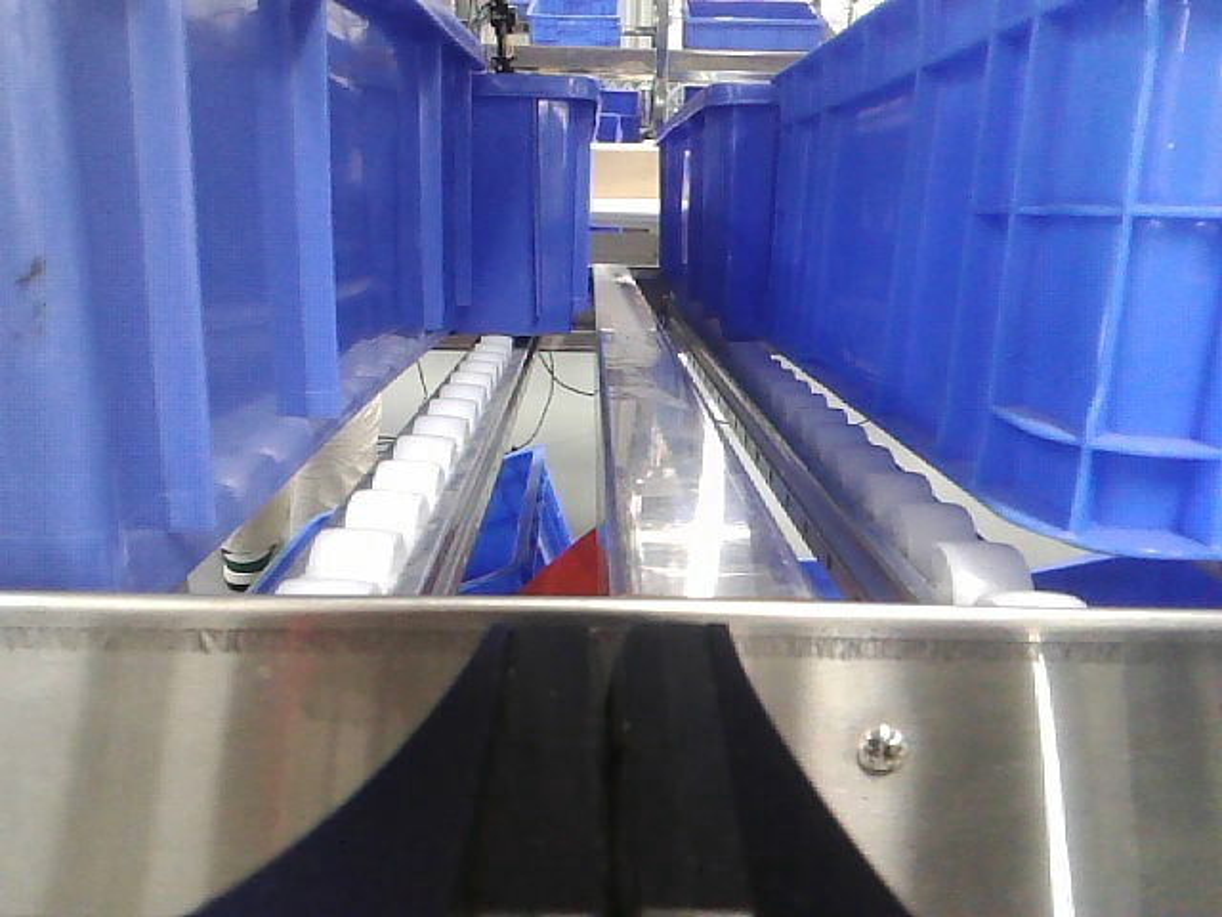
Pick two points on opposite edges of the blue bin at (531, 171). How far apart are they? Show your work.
True size ≈ 17.6 cm
Endpoints: (521, 332), (538, 77)
Apparent size = √((538 - 521)² + (332 - 77)²) = 256 px
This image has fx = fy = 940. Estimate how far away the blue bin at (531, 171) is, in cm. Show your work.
Distance from the camera = focal length · true size / apparent size = 940 · 17.6 / 256 = 64.6 cm
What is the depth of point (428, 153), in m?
0.52
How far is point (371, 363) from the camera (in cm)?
44.8
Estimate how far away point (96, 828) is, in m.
0.17
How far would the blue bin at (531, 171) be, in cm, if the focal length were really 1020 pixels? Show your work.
Distance from the camera = focal length · true size / apparent size = 1020 · 17.6 / 256 = 70.1 cm
